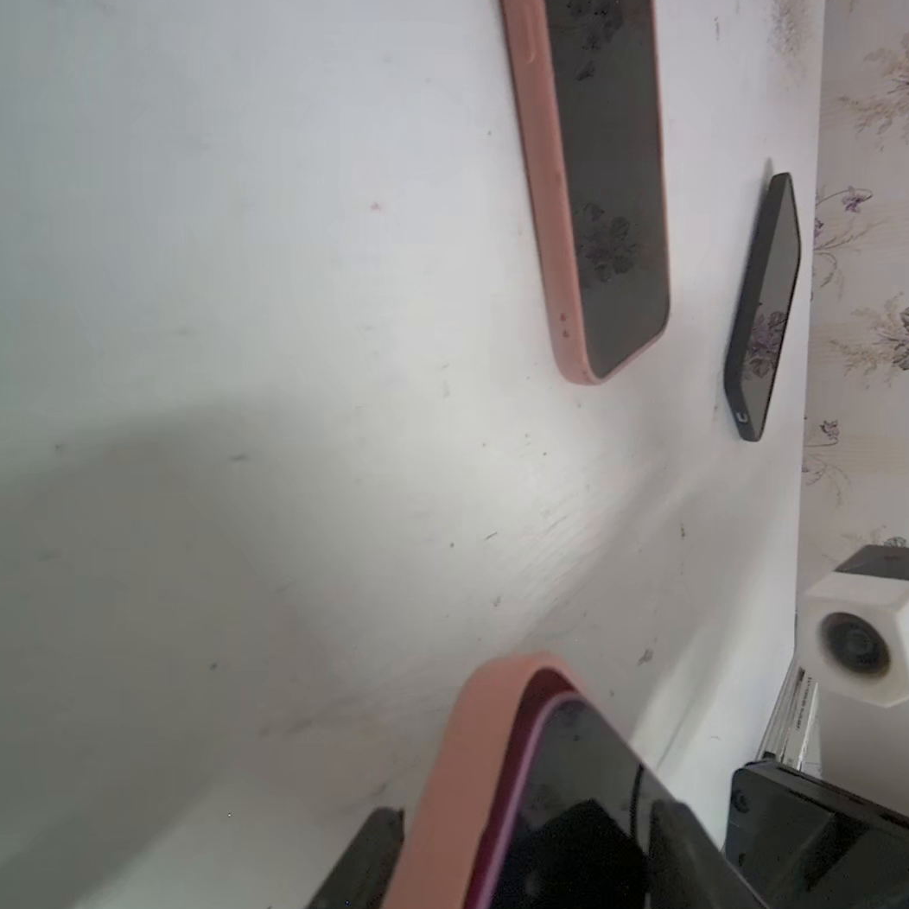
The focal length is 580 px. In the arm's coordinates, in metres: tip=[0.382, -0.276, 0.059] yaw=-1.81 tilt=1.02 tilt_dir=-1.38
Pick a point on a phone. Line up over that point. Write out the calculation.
Phone: pixel (577, 848)
Going straight down, the gripper lands at: (535, 836)
Offset right in the picture ~ -0.005 m (measured in the arm's xy plane; from this camera angle, the point appears right of the landing spot)
Offset up in the picture ~ 0.005 m (measured in the arm's xy plane; from this camera angle, the point appears below the landing spot)
Picture right, in the arm's axes = (cos(yaw), sin(yaw)) = (cos(-1.81), sin(-1.81)) = (-0.237, -0.972)
Picture up, in the arm's axes = (-sin(yaw), cos(yaw)) = (0.972, -0.237)
Move = offset right * picture right + offset up * picture up = -0.005 * (-0.237, -0.972) + 0.005 * (0.972, -0.237) = (0.006, 0.004) m
Goal = tip + move = (0.382, -0.276) + (0.006, 0.004) = (0.388, -0.272) m
Distance to move = sqrt(0.006**2 + 0.004**2) = 0.007 m
Lined up already (within 0.02 m)? 0.007 < 0.02, so yes
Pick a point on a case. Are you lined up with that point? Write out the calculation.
Case: pixel (435, 848)
Going straight down, the gripper lands at: (535, 836)
Offset right in the picture ~ -0.027 m
Offset up in the picture ~ 0.014 m (measured in the arm's xy plane; from this camera angle, the point appears below the landing spot)
Picture right, in the arm's axes = (cos(yaw), sin(yaw)) = (cos(-1.81), sin(-1.81)) = (-0.237, -0.972)
Picture up, in the arm's axes = (-sin(yaw), cos(yaw)) = (0.972, -0.237)
Move = offset right * picture right + offset up * picture up = -0.027 * (-0.237, -0.972) + 0.014 * (0.972, -0.237) = (0.020, 0.023) m
Goal = tip + move = (0.382, -0.276) + (0.020, 0.023) = (0.402, -0.253) m
Distance to move = sqrt(0.020**2 + 0.023**2) = 0.030 m
Lined up (within 0.02 m)? 0.030 >= 0.02, so no
